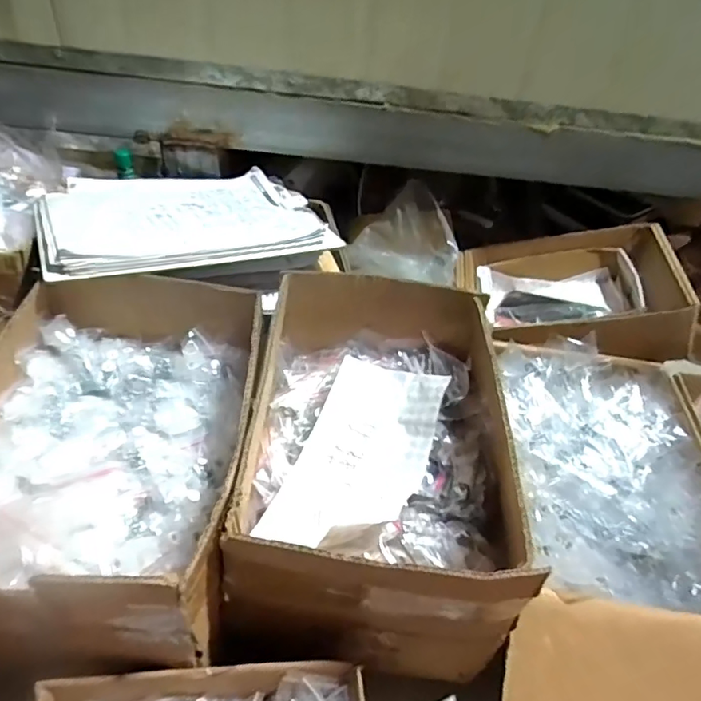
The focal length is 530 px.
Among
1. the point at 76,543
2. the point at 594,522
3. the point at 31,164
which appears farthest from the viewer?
the point at 31,164

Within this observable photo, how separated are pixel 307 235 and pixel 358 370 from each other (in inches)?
7.14

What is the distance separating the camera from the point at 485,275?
860 millimetres

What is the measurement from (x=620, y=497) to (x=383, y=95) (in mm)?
569

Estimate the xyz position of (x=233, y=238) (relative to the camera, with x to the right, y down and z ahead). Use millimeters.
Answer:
(-133, -127, 605)

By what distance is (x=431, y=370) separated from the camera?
0.626 m

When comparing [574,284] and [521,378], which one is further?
[574,284]

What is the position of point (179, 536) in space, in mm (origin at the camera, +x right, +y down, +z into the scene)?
(-139, 151, 433)

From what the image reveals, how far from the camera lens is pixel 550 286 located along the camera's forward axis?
0.917m

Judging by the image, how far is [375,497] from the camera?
468mm

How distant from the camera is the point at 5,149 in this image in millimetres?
750

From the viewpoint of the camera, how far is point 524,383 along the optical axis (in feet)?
2.085

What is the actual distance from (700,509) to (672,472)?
2.32 inches

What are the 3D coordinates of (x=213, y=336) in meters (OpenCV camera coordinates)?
(-0.149, -0.015, 0.578)

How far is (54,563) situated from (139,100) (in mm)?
592

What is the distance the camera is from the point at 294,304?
0.604 meters

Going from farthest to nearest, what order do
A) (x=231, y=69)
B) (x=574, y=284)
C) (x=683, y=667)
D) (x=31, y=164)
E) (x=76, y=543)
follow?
(x=574, y=284), (x=31, y=164), (x=231, y=69), (x=683, y=667), (x=76, y=543)

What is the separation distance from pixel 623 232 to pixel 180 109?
0.701 meters

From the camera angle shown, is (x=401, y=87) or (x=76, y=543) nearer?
(x=76, y=543)

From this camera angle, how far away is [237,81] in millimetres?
692

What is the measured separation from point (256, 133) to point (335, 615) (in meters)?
0.625

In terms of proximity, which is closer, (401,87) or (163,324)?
(163,324)

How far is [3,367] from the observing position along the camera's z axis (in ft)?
1.616
